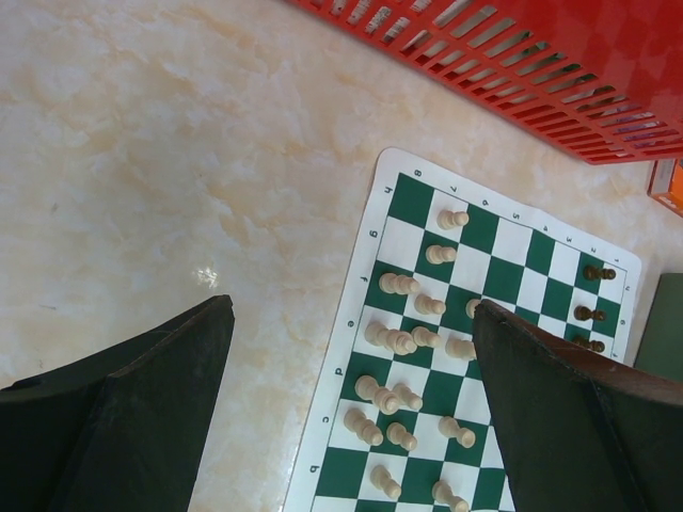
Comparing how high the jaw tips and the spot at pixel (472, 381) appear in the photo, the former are higher.
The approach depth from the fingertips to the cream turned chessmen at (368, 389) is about 4.5 cm.
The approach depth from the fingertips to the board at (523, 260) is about 17.0 cm.
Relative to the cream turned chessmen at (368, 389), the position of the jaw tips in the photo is higher.
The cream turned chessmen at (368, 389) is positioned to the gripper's right.
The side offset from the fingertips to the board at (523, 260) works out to 16.4 cm right.
